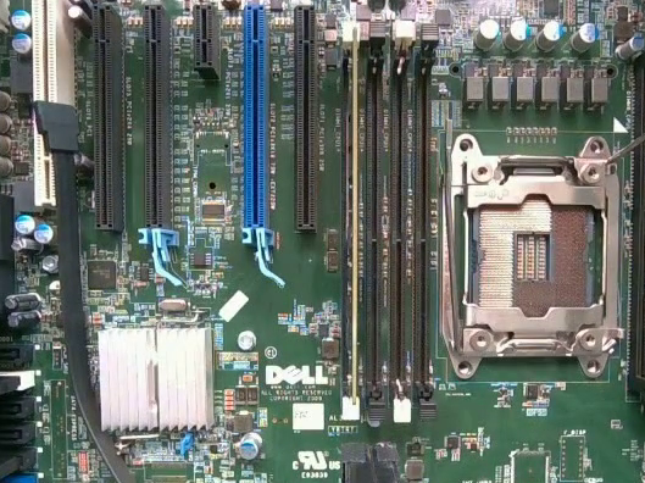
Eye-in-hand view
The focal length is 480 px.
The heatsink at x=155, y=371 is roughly 4.6 centimeters across.
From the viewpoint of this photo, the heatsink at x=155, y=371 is 19.9 centimeters away.
